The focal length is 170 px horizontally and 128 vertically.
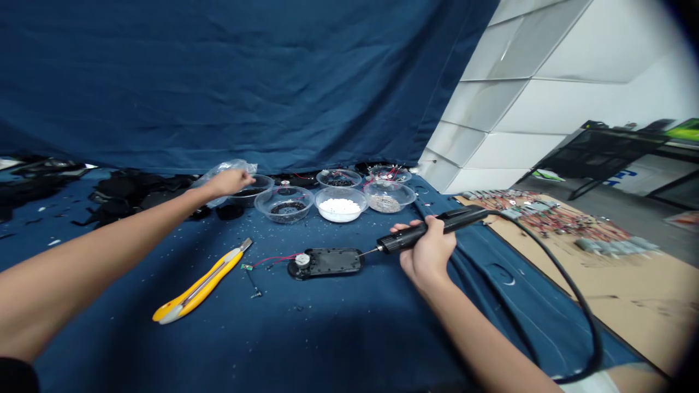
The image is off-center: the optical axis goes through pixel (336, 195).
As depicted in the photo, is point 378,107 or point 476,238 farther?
point 378,107

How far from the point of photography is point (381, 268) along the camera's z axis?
12.85 inches

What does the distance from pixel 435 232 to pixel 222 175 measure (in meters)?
0.423

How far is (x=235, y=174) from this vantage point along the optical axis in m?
0.387

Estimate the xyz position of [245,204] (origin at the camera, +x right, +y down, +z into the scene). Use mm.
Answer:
(-246, 32, 467)

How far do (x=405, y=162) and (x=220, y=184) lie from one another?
1.898ft

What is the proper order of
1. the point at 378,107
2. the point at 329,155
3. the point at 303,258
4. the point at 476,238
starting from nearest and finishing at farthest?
1. the point at 303,258
2. the point at 476,238
3. the point at 378,107
4. the point at 329,155

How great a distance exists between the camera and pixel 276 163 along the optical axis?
1.799ft

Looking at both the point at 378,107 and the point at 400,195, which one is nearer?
the point at 378,107

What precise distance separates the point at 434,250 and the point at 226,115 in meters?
0.611

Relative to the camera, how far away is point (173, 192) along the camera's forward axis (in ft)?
1.404

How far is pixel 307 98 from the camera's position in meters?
0.434

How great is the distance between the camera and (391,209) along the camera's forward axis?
1.585 feet

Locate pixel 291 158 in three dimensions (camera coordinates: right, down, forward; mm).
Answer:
(-138, -157, 537)

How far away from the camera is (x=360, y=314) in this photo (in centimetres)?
26.1

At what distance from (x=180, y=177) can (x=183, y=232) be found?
0.978ft

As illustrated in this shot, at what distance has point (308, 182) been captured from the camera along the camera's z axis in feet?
1.812

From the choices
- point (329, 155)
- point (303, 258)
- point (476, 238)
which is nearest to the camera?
point (303, 258)

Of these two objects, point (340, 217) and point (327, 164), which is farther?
point (327, 164)

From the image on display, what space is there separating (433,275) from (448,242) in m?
0.068

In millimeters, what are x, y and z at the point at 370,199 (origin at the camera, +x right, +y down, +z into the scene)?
(103, 14, 511)

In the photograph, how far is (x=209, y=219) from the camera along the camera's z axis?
1.367 feet

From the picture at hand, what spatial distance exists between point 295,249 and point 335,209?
167 millimetres
